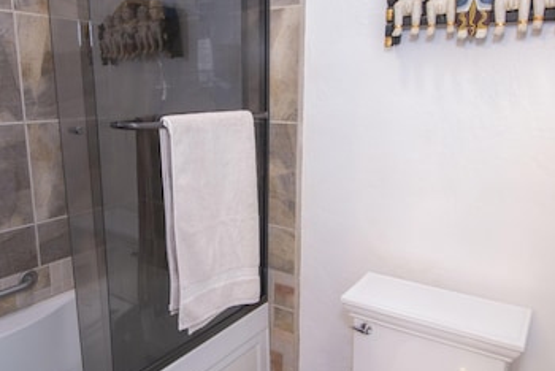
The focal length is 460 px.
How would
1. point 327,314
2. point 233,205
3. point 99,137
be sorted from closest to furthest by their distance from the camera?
point 99,137 → point 233,205 → point 327,314

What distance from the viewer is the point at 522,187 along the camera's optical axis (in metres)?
1.33

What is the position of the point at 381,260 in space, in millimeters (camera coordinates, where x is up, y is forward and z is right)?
(-254, 1586, 343)

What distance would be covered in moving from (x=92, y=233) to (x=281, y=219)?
71 centimetres

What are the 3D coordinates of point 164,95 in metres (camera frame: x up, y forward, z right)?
(0.27, 1.35, -0.34)

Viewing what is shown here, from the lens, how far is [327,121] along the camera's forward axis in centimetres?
159

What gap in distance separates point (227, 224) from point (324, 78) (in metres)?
0.59

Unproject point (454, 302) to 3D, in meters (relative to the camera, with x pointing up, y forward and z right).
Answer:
(-0.34, 1.40, 0.51)

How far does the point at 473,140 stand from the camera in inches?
54.0

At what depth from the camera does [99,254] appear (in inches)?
50.6

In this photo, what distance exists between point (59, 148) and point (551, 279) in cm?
160

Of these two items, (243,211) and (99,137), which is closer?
(99,137)

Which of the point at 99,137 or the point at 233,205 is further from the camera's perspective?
the point at 233,205

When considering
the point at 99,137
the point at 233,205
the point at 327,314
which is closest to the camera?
the point at 99,137

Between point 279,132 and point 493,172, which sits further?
point 279,132

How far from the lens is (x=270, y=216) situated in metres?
1.77

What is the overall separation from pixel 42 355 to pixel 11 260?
1.14 ft

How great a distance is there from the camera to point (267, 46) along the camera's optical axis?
1627 millimetres

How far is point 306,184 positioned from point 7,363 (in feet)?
3.87

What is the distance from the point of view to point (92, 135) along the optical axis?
4.05 ft

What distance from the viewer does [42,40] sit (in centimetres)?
148

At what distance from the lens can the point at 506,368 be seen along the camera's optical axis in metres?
1.27

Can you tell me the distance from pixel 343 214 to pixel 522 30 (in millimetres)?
748
